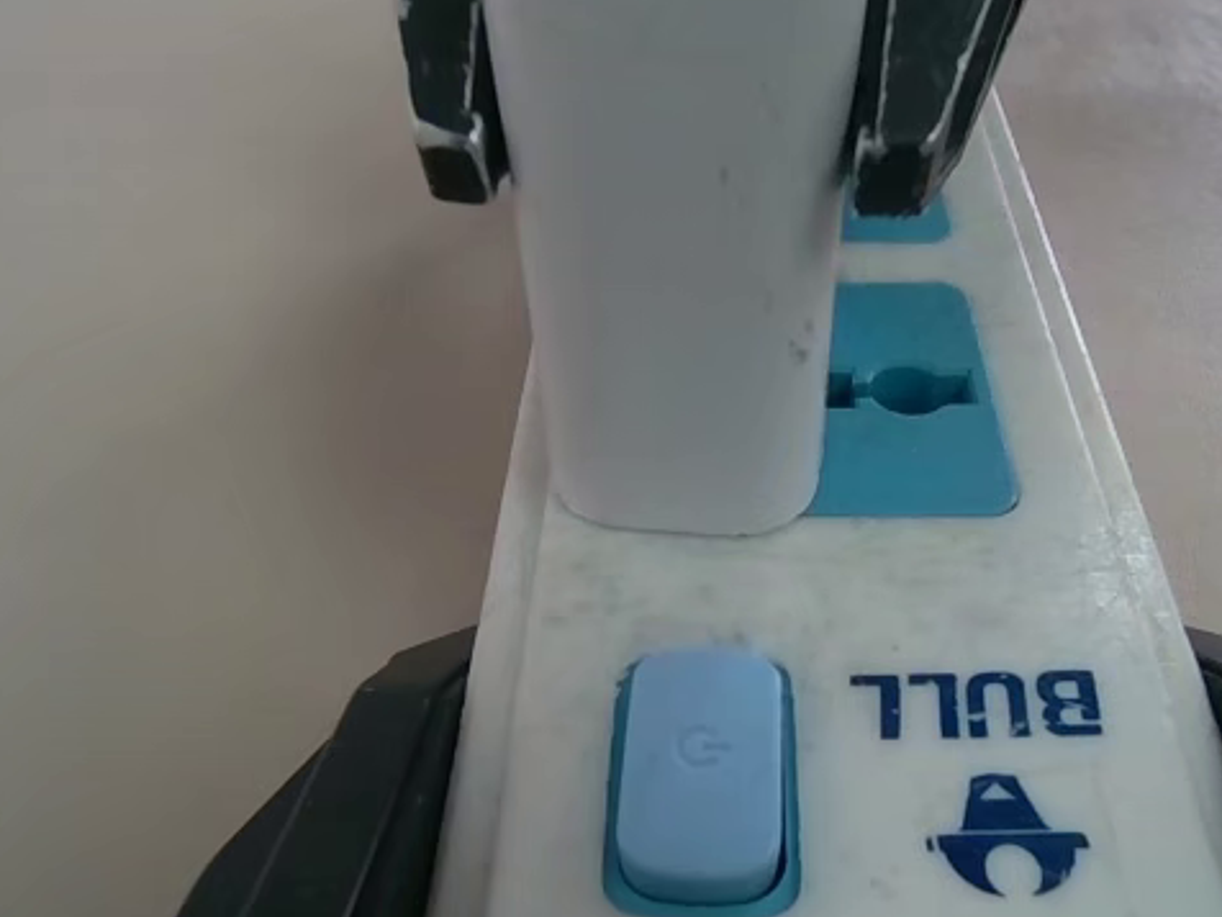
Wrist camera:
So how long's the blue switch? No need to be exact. 19 mm
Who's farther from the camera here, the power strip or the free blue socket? the free blue socket
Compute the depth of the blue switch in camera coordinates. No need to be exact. 69 mm
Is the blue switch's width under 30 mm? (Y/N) Y
